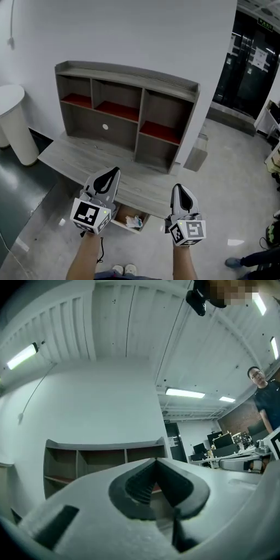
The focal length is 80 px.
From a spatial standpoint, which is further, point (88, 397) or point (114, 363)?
point (114, 363)

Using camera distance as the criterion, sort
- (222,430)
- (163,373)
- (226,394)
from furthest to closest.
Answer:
1. (222,430)
2. (226,394)
3. (163,373)

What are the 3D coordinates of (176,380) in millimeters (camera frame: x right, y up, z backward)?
(844, 959, -1730)

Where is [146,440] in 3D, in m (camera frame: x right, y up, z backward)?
(0.046, -0.158, -0.622)

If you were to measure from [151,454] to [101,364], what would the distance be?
1338mm

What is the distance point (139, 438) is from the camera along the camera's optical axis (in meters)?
0.623

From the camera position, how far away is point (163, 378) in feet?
5.544

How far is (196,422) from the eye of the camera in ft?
11.104

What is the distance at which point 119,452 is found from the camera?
52.5 centimetres

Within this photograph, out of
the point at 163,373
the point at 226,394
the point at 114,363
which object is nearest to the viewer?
the point at 114,363

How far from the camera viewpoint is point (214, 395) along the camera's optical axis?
210.8 centimetres

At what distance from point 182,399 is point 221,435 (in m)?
1.549

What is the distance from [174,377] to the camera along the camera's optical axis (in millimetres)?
1655

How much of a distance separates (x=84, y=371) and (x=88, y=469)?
116.1cm

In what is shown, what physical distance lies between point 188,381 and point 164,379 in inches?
25.06

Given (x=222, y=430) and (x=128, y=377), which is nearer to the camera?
(x=128, y=377)

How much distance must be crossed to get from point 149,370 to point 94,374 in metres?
0.758

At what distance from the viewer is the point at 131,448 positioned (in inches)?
18.71

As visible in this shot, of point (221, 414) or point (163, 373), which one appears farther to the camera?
point (221, 414)

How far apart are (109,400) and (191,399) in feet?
8.444

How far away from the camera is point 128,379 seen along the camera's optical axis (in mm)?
943

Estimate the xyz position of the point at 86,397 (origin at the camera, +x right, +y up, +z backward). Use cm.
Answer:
(-52.9, 22.0, -74.9)

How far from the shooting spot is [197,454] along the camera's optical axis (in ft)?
7.091
